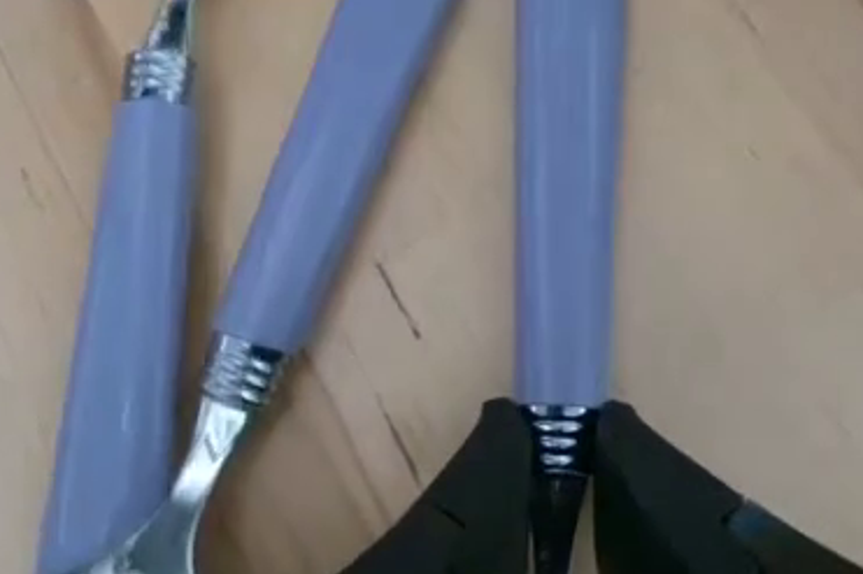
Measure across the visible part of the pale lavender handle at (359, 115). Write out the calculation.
True size: about 1.4 cm
Opposite edges: (305, 94), (393, 129)
Apparent size = sqrt((393 - 305)^2 + (129 - 94)^2) = 95 px
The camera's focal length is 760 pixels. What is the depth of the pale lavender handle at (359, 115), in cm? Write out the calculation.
Distance from the camera = focal length * true size / apparent size = 760 * 1.4 / 95 = 11.2 cm
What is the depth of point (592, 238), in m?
0.106
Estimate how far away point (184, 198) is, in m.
0.111
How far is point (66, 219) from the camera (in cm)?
11.5
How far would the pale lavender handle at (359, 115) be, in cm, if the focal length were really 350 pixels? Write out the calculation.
Distance from the camera = focal length * true size / apparent size = 350 * 1.4 / 95 = 5.2 cm
